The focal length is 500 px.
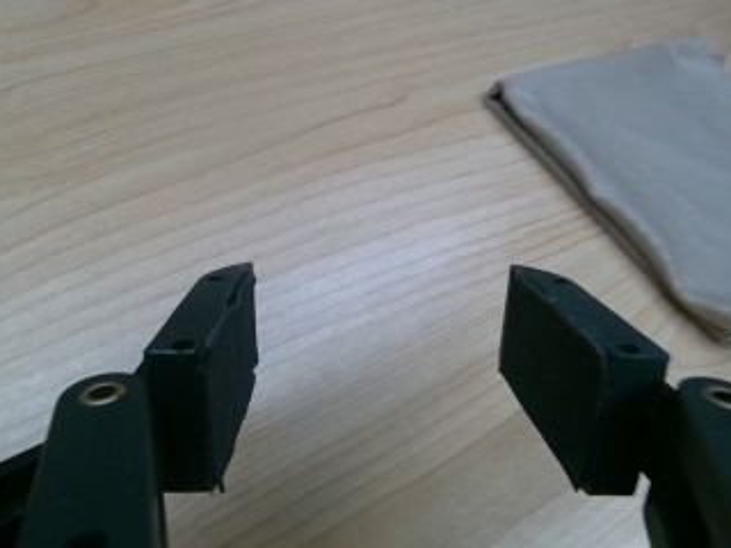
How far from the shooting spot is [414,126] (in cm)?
18.6

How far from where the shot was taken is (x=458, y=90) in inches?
8.02

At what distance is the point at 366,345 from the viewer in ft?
0.439

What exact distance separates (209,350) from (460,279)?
0.322 ft

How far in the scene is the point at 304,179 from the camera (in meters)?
0.161

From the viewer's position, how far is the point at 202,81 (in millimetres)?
177

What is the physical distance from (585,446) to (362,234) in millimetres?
94

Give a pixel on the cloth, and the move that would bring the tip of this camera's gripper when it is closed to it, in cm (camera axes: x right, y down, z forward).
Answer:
(670, 172), offset (11.5, -4.6, 8.6)

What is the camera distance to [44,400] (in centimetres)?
10.9

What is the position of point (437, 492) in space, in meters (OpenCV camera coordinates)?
(0.017, 0.051, 0.117)

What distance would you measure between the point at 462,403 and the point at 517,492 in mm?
24

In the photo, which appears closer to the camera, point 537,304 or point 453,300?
point 537,304

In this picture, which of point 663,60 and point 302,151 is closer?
point 302,151

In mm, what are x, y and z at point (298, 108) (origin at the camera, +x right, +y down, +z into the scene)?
(-25, -61, 179)

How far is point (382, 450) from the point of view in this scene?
12.0 cm

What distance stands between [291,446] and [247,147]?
9.9cm

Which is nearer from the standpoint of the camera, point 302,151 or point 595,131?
point 302,151

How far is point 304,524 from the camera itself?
0.107 m
